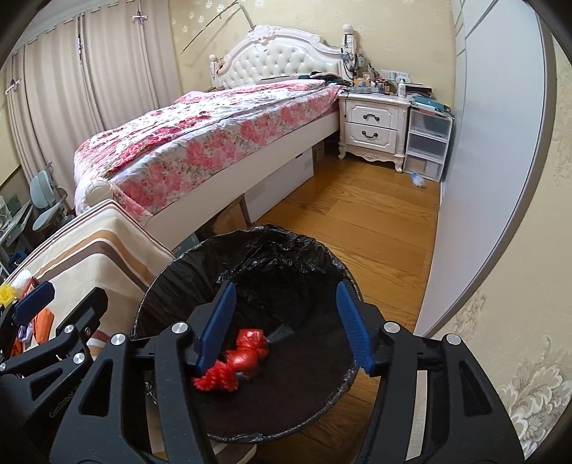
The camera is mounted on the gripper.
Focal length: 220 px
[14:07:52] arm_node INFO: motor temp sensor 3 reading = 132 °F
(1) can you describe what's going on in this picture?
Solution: it's a bedroom with a wooden floor, a bed with a pink and white floral cover, and a white nightstand with things piled on top. in front, black gripper fingers with blue pads hang over a round black container with something red at the bottom. there are curtains on the left and a pale panel on the right.
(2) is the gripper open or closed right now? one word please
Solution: open
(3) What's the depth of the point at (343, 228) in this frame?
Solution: ~1.101 m
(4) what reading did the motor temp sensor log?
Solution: the motor temp sensor logged 132 °F.
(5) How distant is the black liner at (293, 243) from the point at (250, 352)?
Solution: ~0.165 m
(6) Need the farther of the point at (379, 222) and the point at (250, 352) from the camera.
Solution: the point at (379, 222)
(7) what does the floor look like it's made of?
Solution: wood or wood-look laminate
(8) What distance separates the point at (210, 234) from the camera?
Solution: ~0.968 m
